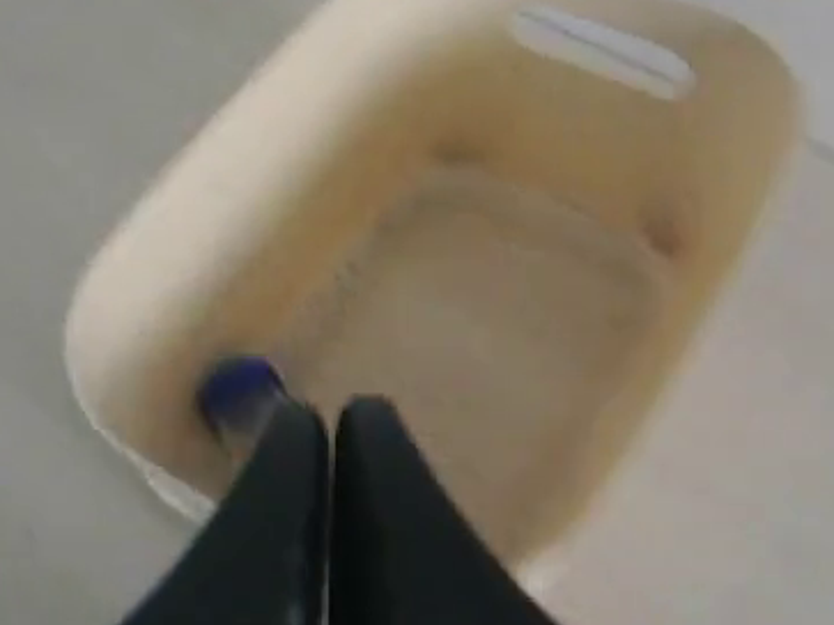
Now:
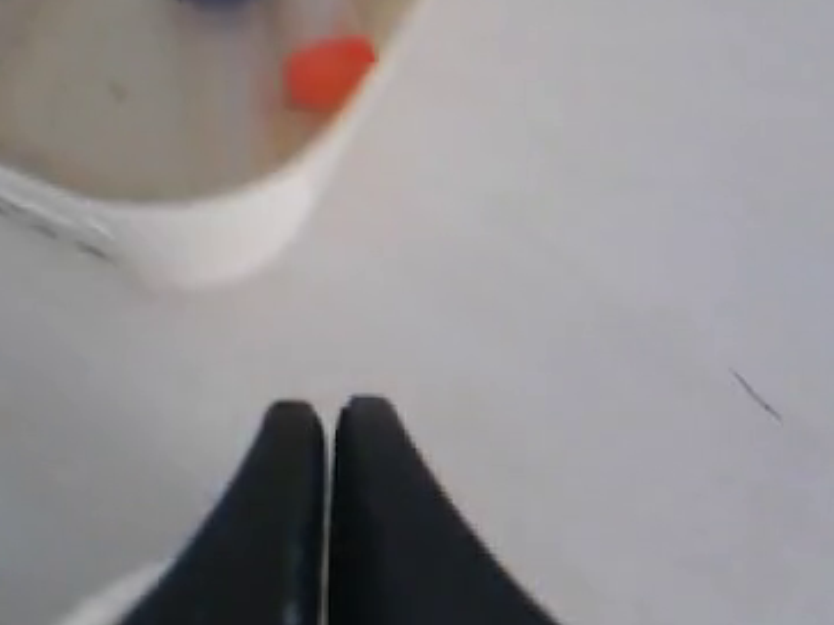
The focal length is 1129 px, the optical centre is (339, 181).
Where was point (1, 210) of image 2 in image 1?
hidden
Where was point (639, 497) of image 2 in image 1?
out of view
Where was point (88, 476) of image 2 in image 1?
out of view
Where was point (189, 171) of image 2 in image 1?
hidden
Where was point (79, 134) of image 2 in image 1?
hidden
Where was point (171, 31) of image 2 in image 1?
[415, 411]
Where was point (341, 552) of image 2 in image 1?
on the gripper
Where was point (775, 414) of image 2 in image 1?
out of view
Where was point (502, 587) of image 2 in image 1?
on the gripper
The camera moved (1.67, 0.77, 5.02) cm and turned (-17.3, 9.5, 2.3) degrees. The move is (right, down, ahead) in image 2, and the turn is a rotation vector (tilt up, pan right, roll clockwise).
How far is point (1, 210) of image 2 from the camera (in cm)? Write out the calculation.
Same point in image 1: hidden, so can't triangulate
Estimated depth: about 38.8 cm
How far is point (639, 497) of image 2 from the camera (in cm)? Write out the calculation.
Same point in image 1: out of view, so can't triangulate
Estimated depth: about 38.6 cm
